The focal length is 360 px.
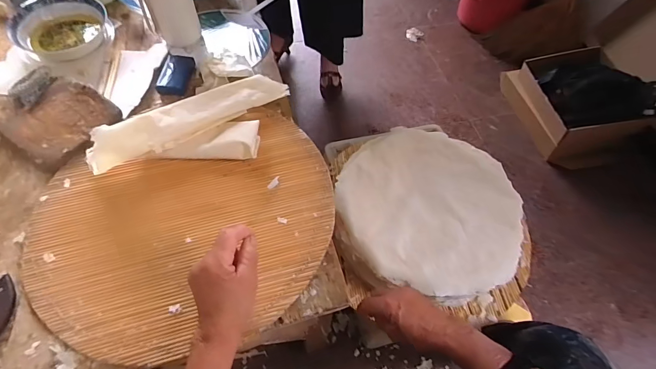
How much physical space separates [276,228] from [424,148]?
38.6 cm

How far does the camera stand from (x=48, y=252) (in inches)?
19.22

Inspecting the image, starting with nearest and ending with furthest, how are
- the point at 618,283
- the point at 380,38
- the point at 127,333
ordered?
the point at 127,333, the point at 618,283, the point at 380,38

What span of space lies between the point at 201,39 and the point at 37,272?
529 mm

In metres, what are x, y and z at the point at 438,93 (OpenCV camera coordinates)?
(0.423, -0.347, 1.369)

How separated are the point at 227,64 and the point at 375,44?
0.946 meters

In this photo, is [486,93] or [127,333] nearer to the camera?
[127,333]

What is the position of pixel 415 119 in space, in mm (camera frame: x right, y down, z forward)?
(320, -237, 1313)

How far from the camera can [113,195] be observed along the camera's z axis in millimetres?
539

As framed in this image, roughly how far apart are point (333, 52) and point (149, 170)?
829mm

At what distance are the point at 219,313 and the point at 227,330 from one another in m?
0.020

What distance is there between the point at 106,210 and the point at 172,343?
0.226 m

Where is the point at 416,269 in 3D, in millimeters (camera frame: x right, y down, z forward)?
(151, 144, 610)

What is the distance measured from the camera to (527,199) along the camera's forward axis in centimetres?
118.6

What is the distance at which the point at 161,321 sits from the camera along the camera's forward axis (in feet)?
1.459

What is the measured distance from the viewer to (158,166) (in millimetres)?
568

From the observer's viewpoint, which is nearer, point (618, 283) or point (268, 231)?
point (268, 231)

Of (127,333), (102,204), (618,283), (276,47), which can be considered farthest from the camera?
(276,47)

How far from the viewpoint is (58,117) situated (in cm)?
60.4

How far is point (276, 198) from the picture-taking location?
0.543 m

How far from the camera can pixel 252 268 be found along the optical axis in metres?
0.401

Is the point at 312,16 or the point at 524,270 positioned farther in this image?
the point at 312,16

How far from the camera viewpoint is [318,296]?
477 millimetres
